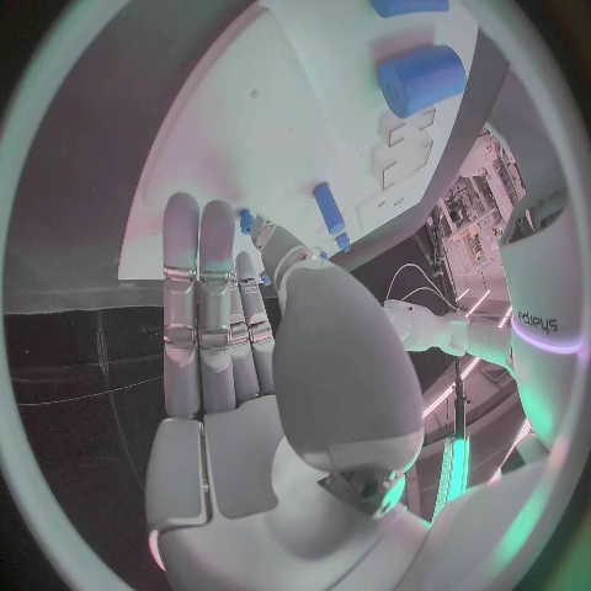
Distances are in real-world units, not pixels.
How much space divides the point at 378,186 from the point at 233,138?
195 millimetres

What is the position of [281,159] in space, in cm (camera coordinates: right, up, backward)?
(-0.7, 8.8, -11.7)

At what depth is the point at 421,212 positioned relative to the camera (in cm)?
37.9

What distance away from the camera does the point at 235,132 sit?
8.3 centimetres

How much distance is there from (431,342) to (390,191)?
1.260ft

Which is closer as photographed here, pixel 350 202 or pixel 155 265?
pixel 155 265

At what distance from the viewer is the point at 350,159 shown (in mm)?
139

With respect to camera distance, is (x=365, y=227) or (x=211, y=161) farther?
(x=365, y=227)

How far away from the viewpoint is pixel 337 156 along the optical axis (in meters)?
0.132

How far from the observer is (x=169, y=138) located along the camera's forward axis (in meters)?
0.064

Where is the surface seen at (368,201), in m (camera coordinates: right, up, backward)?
(0.119, 0.113, -0.219)

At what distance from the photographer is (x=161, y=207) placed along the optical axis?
0.100m

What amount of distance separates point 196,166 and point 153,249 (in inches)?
3.52

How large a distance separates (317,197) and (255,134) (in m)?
0.076

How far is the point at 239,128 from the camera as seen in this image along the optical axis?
82mm

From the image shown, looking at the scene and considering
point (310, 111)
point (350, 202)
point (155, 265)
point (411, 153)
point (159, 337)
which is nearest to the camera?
point (310, 111)

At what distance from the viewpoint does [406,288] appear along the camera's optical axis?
69.6 cm

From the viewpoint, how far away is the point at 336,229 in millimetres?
139

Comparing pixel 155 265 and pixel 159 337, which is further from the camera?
pixel 159 337

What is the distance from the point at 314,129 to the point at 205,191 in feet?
0.305

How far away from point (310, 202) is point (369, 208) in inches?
4.89

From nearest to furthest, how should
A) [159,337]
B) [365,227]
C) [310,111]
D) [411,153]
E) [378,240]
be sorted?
[310,111] < [411,153] < [365,227] < [378,240] < [159,337]

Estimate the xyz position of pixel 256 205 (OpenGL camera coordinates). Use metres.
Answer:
(-0.033, 0.072, -0.154)
